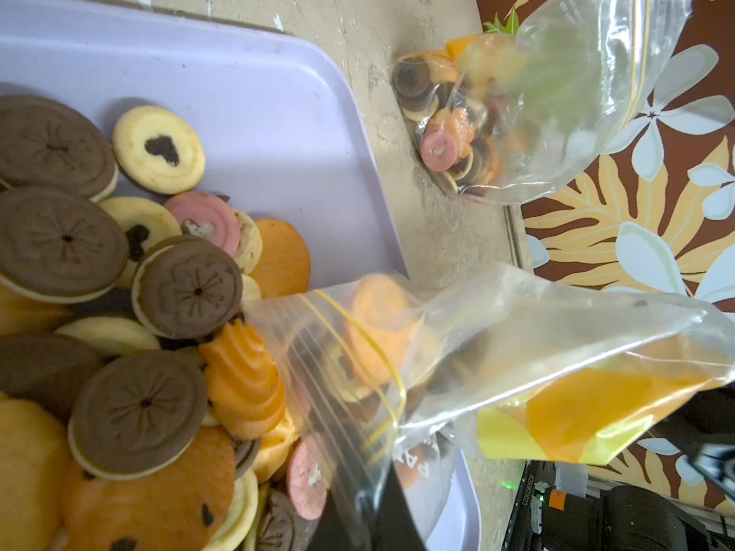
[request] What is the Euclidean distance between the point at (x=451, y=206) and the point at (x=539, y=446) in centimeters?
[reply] 23.1
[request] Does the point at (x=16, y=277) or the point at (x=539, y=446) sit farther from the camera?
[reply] point at (x=539, y=446)
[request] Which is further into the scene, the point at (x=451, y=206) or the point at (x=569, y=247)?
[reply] point at (x=569, y=247)
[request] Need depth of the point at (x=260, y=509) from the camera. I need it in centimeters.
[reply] 11.2
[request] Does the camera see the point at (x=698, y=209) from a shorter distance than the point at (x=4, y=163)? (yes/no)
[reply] No
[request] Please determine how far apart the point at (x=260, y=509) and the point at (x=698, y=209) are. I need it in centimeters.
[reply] 61.7
